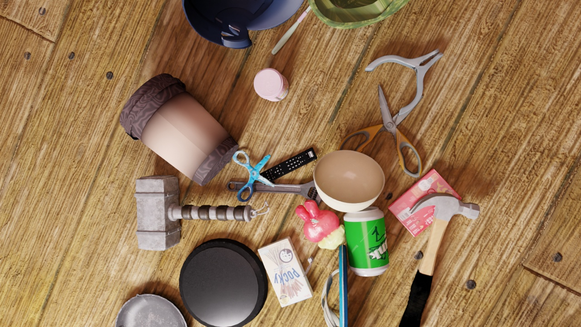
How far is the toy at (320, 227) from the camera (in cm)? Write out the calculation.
Endpoints: (305, 201), (335, 249)
Real span ≈ 13.1 cm
Span in pixels = √((335 - 305)² + (249 - 201)²) = 57 px
Focal length ≈ 420 px
Depth = focal length × real span / span in pixels = 420 × 13.1 / 57 = 96.5 cm
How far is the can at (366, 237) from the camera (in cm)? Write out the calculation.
Endpoints: (365, 208), (373, 276)
Real span ≈ 15.0 cm
Span in pixels = √((373 - 365)² + (276 - 208)²) = 68 px
Depth = focal length × real span / span in pixels = 420 × 15.0 / 68 = 92.6 cm
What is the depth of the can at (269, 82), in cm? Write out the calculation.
Endpoints: (253, 84), (288, 85)
Real span ≈ 8.1 cm
Span in pixels = √((288 - 253)² + (85 - 84)²) = 35 px
Depth = focal length × real span / span in pixels = 420 × 8.1 / 35 = 97.2 cm
